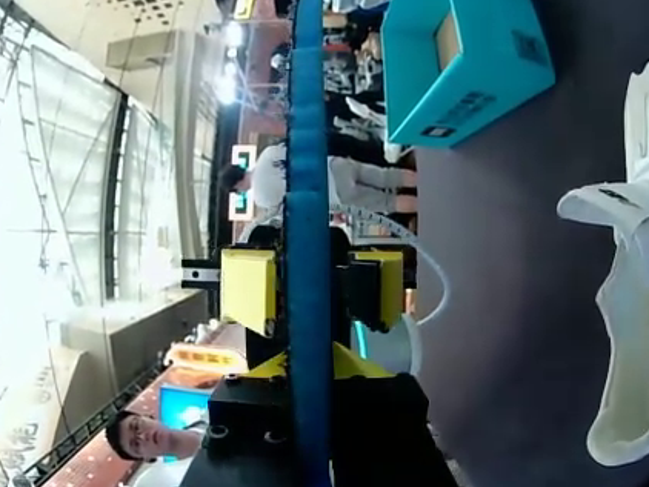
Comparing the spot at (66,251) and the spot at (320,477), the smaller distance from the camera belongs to the spot at (320,477).
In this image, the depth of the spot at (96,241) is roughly 16.3 feet.
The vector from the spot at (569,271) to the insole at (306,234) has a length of 1.2 feet.
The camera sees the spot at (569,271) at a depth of 1.0 feet.
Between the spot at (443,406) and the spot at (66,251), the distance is 19.5 feet.
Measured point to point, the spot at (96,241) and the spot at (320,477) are 21.3 feet apart.
